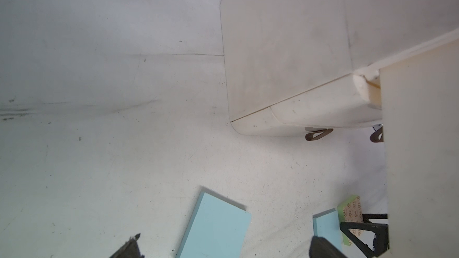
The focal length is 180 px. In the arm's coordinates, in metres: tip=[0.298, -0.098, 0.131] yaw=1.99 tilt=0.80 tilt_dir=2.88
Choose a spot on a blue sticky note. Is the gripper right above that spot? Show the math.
Blue sticky note: pixel (208, 252)
Where the gripper would land: (163, 206)
Gap right in the picture ≈ 0.052 m
Gap up in the picture ≈ -0.054 m
Picture right, in the arm's axes = (cos(yaw), sin(yaw)) = (cos(1.99), sin(1.99)) = (-0.407, 0.913)
Picture up, in the arm's axes = (-sin(yaw), cos(yaw)) = (-0.913, -0.407)
Move = gap right · picture right + gap up · picture up = 0.052 · (-0.407, 0.913) + (-0.054) · (-0.913, -0.407) = (0.028, 0.069) m
Target = tip + move = (0.298, -0.098) + (0.028, 0.069) = (0.326, -0.029) m
Distance to move = √(0.028² + 0.069²) = 0.074 m
Lined up (within 0.02 m)? 0.074 ≥ 0.02, so no
